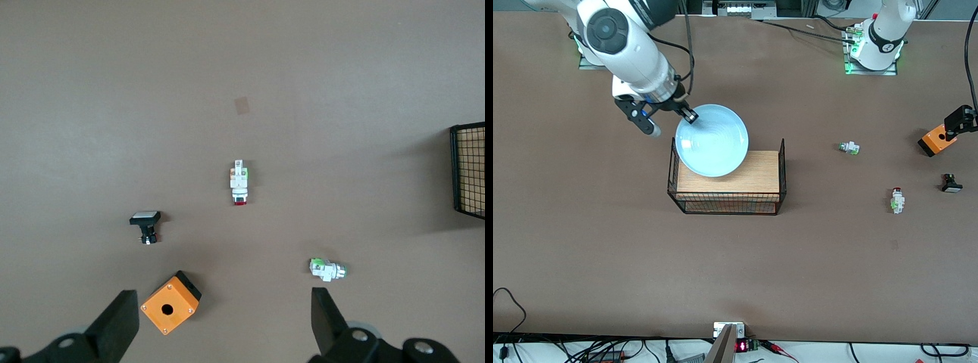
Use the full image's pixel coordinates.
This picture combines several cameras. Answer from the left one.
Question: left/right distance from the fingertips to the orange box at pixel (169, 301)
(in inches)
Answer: About 4.9 inches to the left.

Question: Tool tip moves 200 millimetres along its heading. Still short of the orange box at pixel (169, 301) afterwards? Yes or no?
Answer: yes

